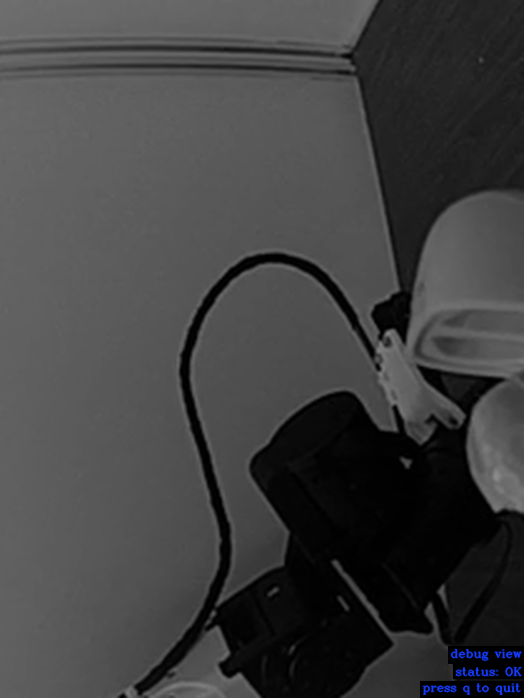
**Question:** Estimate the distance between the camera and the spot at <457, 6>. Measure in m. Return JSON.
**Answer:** {"estimate_m": 0.670}

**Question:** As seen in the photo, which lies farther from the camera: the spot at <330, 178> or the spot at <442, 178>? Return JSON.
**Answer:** {"estimate": "spot at <330, 178>"}

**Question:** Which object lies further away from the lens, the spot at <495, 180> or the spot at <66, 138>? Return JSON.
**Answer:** {"estimate": "spot at <66, 138>"}

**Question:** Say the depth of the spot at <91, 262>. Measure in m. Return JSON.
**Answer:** {"estimate_m": 0.823}

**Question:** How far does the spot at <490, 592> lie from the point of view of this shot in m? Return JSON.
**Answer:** {"estimate_m": 0.638}

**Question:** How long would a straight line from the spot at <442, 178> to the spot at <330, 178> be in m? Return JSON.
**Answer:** {"estimate_m": 0.216}

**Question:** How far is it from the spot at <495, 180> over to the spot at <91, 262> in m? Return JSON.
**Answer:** {"estimate_m": 0.398}

